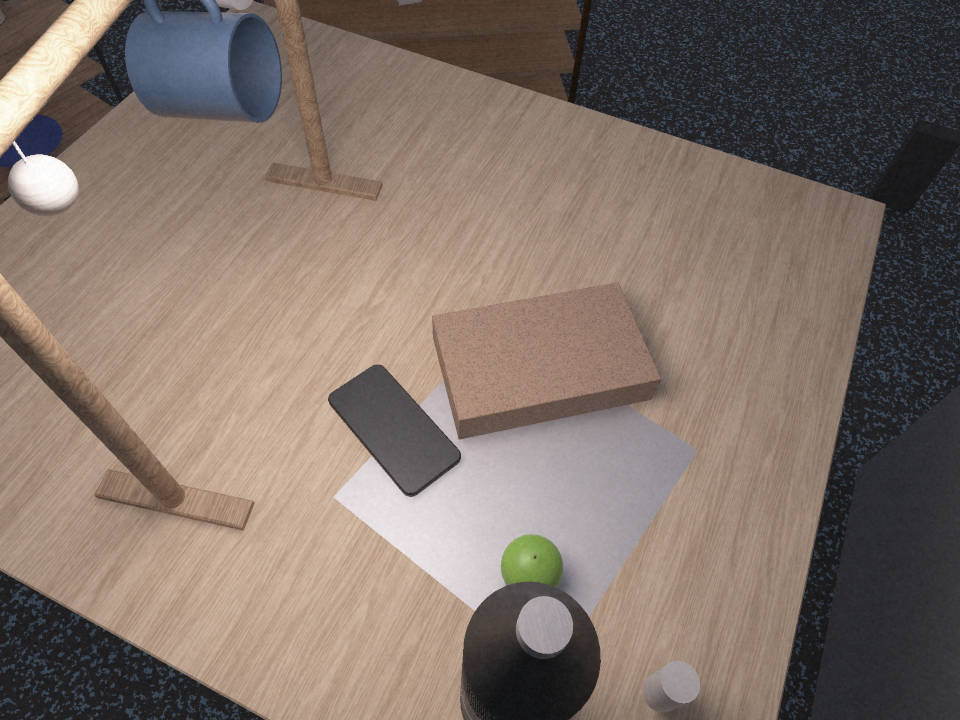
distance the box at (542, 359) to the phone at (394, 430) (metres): 0.182
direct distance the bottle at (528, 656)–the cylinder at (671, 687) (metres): 0.264
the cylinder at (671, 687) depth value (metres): 0.593
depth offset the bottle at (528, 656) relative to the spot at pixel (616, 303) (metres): -0.441
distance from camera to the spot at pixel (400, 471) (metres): 0.754
